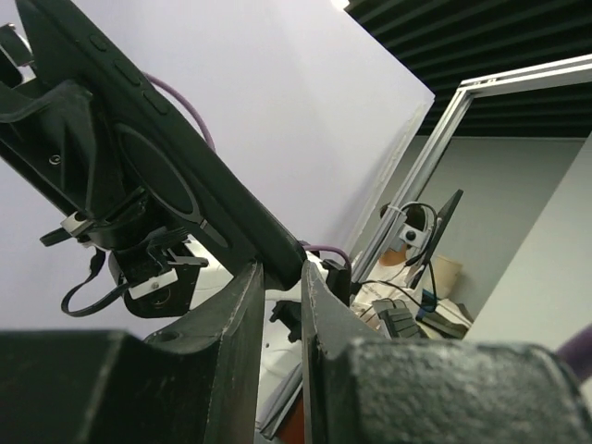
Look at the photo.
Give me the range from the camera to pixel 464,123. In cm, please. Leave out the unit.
345.5
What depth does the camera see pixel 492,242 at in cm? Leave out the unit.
283.2
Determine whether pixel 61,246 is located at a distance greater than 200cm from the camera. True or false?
false
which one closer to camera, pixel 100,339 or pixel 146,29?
pixel 100,339
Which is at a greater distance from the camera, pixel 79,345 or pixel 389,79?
pixel 389,79
